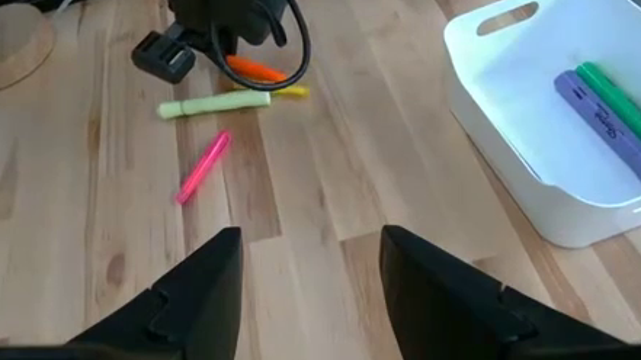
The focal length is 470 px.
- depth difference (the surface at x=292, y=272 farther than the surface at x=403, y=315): 11.5 inches
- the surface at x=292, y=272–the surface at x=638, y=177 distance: 10.9 inches
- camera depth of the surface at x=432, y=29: 20.1 inches
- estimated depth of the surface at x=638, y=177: 15.2 inches
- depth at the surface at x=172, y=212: 16.9 inches
